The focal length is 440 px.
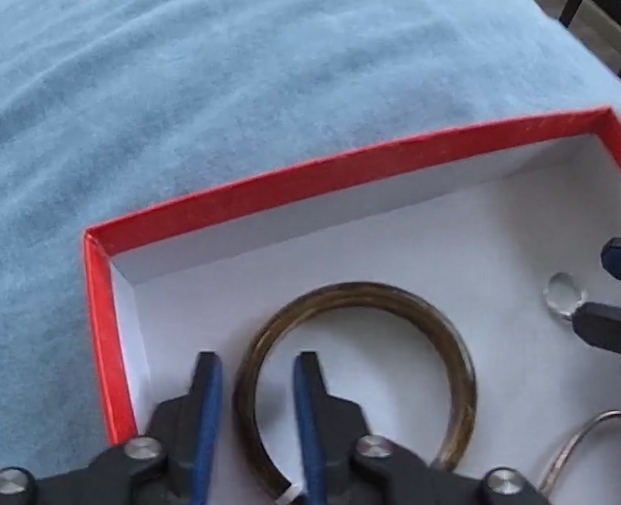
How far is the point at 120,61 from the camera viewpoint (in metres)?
0.19

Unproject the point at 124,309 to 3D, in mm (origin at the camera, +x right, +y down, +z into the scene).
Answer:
(-55, 17, 122)

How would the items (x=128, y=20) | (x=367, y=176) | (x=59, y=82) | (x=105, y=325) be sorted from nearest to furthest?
(x=105, y=325) < (x=367, y=176) < (x=59, y=82) < (x=128, y=20)

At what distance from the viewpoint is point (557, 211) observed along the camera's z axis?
0.527 feet

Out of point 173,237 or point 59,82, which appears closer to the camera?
point 173,237

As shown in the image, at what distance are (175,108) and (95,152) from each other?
3.9cm

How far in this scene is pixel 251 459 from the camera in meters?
0.12

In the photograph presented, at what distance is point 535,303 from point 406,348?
5.6 centimetres

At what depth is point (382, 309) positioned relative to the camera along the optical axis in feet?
0.46

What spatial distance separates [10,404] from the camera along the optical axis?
112 mm

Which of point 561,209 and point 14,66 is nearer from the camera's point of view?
point 561,209

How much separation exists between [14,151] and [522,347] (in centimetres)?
22.3

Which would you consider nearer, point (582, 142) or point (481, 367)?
point (481, 367)

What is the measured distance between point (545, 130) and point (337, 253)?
93mm

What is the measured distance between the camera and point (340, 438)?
0.09 metres

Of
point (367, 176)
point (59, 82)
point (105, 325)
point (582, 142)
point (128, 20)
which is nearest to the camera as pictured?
point (105, 325)

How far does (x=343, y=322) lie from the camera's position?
0.455ft

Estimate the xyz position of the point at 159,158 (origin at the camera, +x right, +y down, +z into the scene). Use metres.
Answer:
(-0.059, -0.038, 0.163)

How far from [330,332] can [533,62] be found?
20.8cm

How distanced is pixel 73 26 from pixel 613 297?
30.9cm

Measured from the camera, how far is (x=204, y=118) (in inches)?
6.86

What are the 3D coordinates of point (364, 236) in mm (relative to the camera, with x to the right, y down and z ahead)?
(19, -6, 152)

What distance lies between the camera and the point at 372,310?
0.463ft
